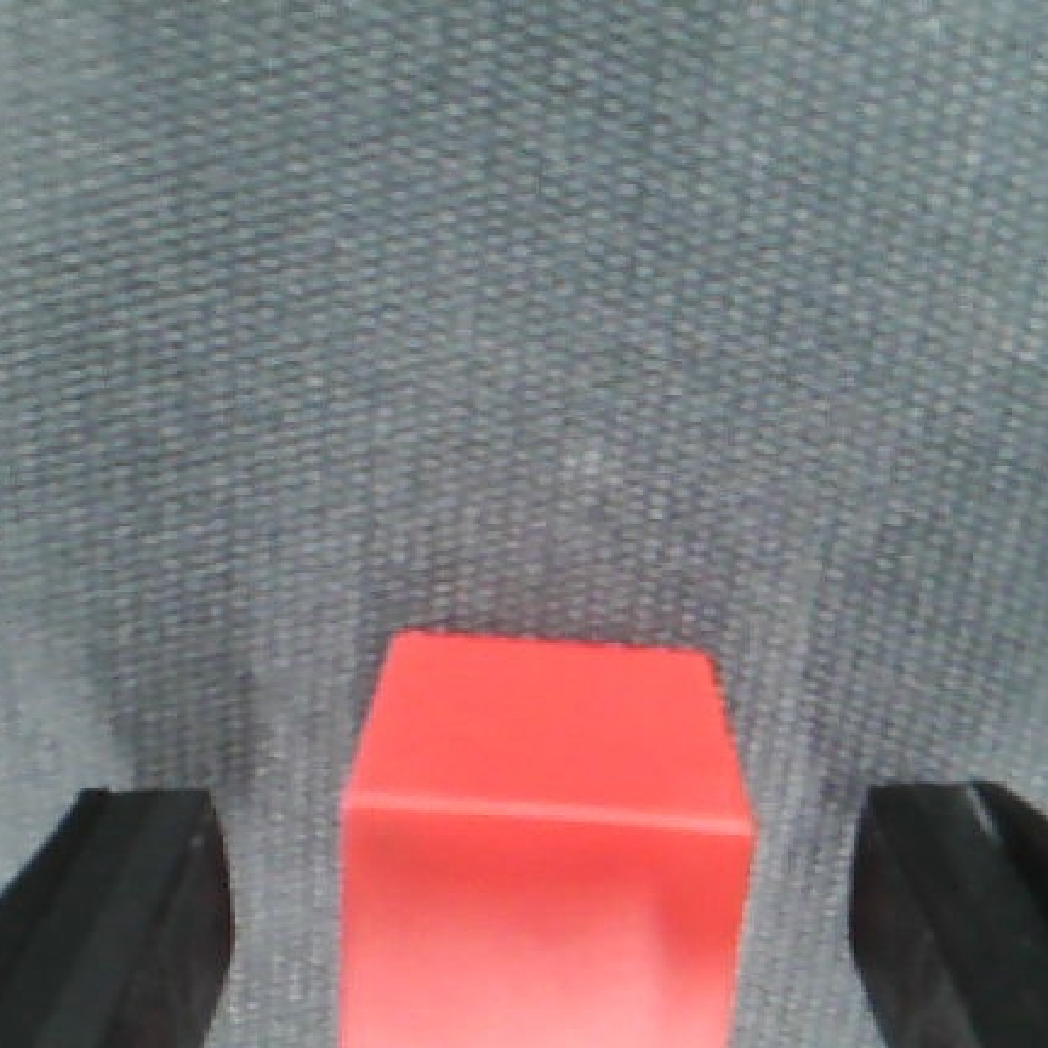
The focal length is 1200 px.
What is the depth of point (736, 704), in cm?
12.4
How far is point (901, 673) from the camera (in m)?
0.123
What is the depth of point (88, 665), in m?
0.126
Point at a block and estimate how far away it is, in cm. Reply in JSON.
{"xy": [549, 886], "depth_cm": 9.4}
